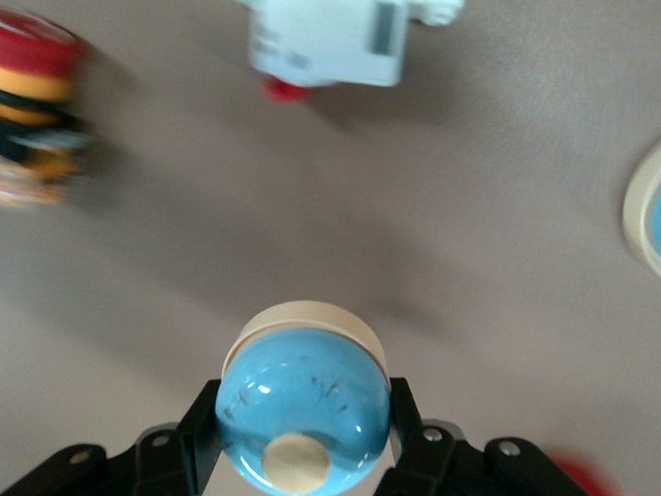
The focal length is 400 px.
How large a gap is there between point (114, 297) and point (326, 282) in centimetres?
12.5

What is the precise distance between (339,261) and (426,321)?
51 millimetres

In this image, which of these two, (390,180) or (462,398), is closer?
(390,180)

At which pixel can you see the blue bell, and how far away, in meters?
(305,397), 0.113 meters

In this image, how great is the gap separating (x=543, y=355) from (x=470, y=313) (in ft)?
0.135

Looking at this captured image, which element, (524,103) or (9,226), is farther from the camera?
(9,226)

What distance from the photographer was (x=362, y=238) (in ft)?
0.604

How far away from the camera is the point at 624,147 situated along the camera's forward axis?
15.0 centimetres

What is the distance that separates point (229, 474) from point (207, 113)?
0.229 metres

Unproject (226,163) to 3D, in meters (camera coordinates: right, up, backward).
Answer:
(-0.049, 0.039, -0.183)

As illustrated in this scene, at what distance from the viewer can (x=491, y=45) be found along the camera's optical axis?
0.479 feet

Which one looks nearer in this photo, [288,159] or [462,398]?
[288,159]

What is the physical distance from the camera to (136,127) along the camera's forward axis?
184 mm

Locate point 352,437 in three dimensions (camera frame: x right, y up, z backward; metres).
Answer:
(0.006, -0.054, -0.114)

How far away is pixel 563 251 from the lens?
169 millimetres

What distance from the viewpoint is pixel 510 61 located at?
0.481 feet

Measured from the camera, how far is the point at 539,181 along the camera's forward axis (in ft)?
0.527

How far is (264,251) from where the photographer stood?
19.6 centimetres
